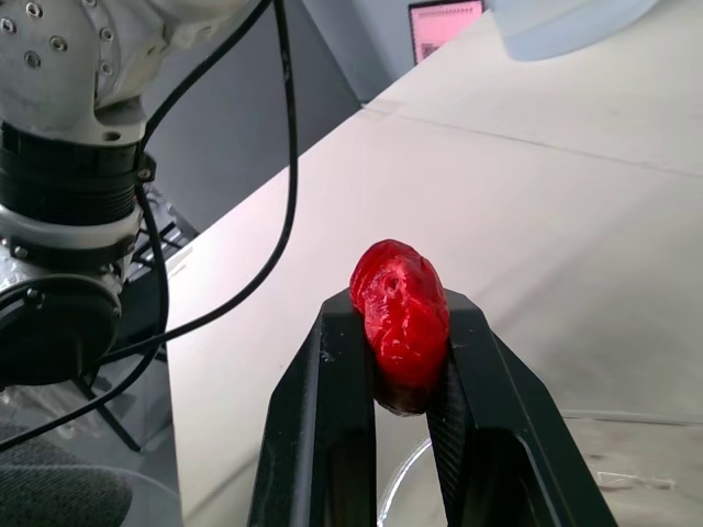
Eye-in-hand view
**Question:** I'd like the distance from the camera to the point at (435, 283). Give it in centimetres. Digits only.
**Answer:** 7.3

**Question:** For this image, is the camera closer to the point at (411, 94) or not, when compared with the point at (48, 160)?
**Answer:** nope

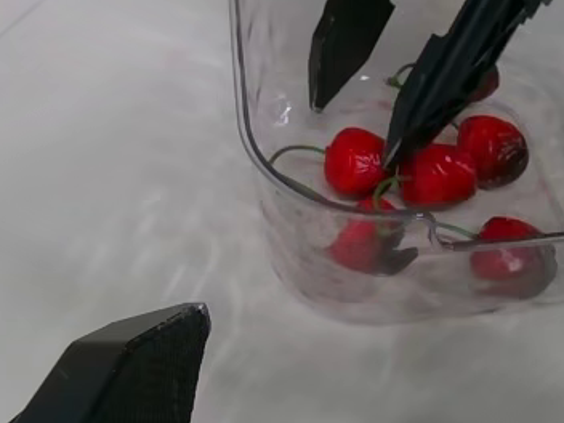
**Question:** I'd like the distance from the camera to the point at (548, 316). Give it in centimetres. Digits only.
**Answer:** 22.6

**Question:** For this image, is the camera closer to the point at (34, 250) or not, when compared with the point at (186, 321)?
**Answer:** nope

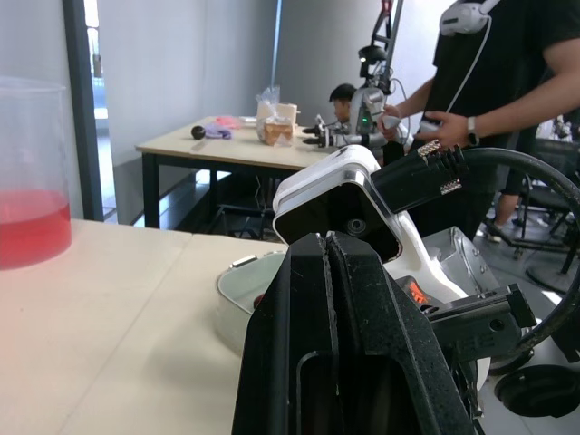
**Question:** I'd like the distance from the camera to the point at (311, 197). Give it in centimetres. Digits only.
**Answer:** 14.8

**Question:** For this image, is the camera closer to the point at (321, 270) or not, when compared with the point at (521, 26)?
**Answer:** yep

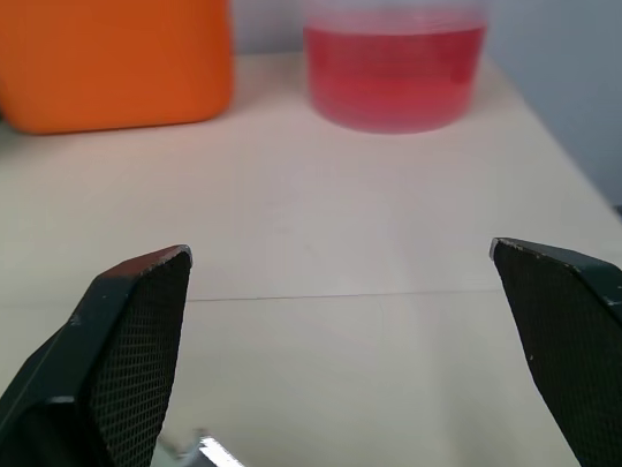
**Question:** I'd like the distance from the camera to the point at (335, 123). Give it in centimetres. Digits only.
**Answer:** 41.1

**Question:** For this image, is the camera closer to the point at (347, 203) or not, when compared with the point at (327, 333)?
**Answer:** nope

